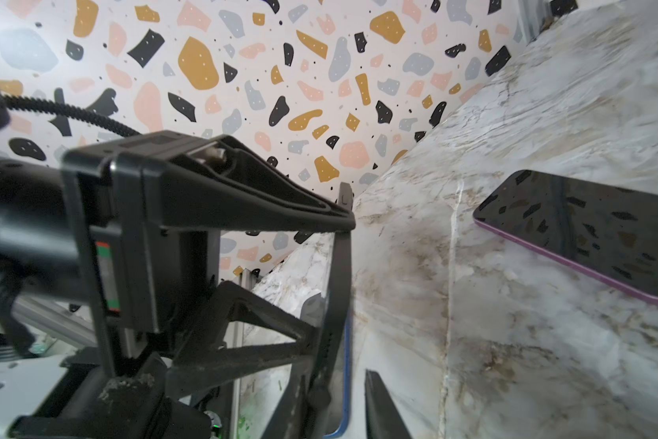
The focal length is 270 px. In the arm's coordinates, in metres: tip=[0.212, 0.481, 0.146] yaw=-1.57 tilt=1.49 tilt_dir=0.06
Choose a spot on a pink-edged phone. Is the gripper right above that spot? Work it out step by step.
Pink-edged phone: at (601, 237)
Where the gripper would land: (337, 387)
Offset right in the picture ~ 0.147 m
Offset up in the picture ~ 0.105 m
Picture right, in the arm's axes = (cos(yaw), sin(yaw)) = (cos(-1.57), sin(-1.57)) = (0.001, -1.000)
Picture up, in the arm's axes = (-sin(yaw), cos(yaw)) = (1.000, 0.001)
Move = offset right * picture right + offset up * picture up = 0.147 * (0.001, -1.000) + 0.105 * (1.000, 0.001) = (0.105, -0.147) m
Target = tip + move = (0.212, 0.481) + (0.105, -0.147) = (0.317, 0.334) m
Distance to move = sqrt(0.105**2 + (-0.147)**2) = 0.181 m
Lined up (within 0.02 m)? 0.181 >= 0.02, so no
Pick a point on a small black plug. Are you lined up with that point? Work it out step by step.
Small black plug: at (318, 400)
Where the gripper would land: (337, 387)
Offset right in the picture ~ -0.004 m
Offset up in the picture ~ -0.005 m
Picture right, in the arm's axes = (cos(yaw), sin(yaw)) = (cos(-1.57), sin(-1.57)) = (0.001, -1.000)
Picture up, in the arm's axes = (-sin(yaw), cos(yaw)) = (1.000, 0.001)
Move = offset right * picture right + offset up * picture up = -0.004 * (0.001, -1.000) + (-0.005) * (1.000, 0.001) = (-0.005, 0.004) m
Target = tip + move = (0.212, 0.481) + (-0.005, 0.004) = (0.207, 0.485) m
Distance to move = sqrt((-0.005)**2 + 0.004**2) = 0.006 m
Lined up (within 0.02 m)? 0.006 < 0.02, so yes
